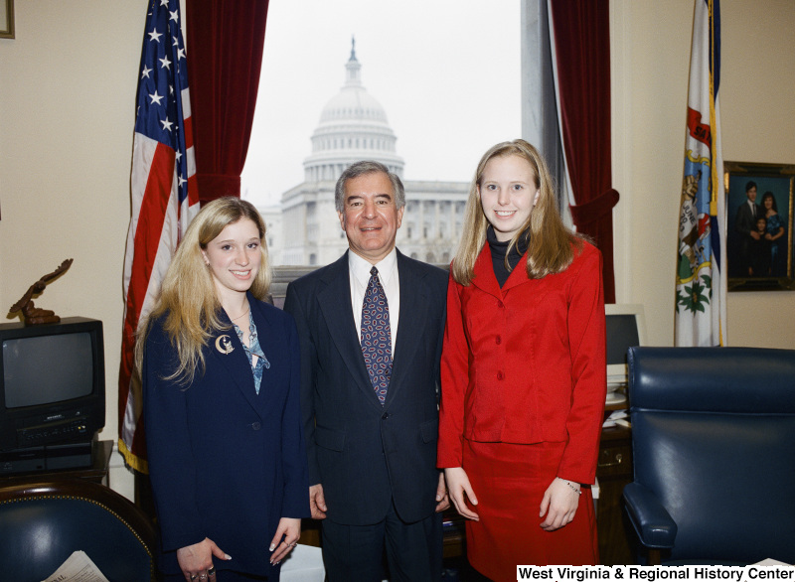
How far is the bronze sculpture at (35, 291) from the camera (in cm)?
238.9
